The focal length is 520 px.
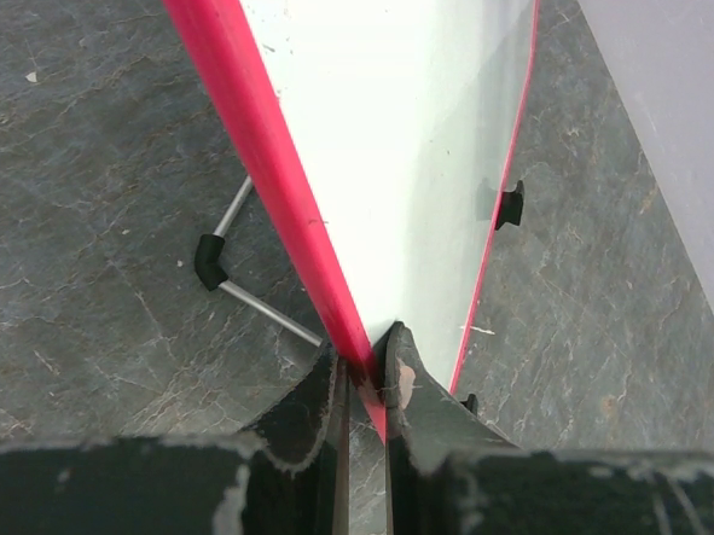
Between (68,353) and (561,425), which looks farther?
(561,425)

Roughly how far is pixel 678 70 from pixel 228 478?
656mm

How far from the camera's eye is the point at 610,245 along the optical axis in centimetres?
46.3

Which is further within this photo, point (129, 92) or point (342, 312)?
point (129, 92)

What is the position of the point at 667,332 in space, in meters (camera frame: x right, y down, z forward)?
(0.297, 0.062, 0.485)

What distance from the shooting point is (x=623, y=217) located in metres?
0.49

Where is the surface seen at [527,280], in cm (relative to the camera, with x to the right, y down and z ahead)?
(12.5, 1.0, 37.9)

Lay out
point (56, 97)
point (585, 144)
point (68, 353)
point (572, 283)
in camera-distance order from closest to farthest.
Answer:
point (68, 353), point (56, 97), point (572, 283), point (585, 144)

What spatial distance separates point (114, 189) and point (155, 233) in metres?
0.03

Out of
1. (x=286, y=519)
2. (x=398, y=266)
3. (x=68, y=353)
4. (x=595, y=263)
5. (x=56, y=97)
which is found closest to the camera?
(x=286, y=519)

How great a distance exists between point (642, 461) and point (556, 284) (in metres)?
0.39

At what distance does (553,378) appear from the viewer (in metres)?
0.37

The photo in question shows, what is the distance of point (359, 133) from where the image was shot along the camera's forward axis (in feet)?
0.34

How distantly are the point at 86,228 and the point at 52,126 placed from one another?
0.149 ft

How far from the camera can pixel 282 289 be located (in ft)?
0.86

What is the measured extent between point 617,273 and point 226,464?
488mm

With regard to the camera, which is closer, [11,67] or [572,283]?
[11,67]

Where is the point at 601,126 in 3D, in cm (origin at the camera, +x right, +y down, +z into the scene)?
(24.3, -14.1, 51.1)

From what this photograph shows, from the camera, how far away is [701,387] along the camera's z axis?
0.50 m

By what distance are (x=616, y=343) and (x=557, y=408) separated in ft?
0.35

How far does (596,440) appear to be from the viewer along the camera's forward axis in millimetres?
380

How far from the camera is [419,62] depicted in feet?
0.45

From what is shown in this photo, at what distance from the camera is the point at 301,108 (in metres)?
0.08
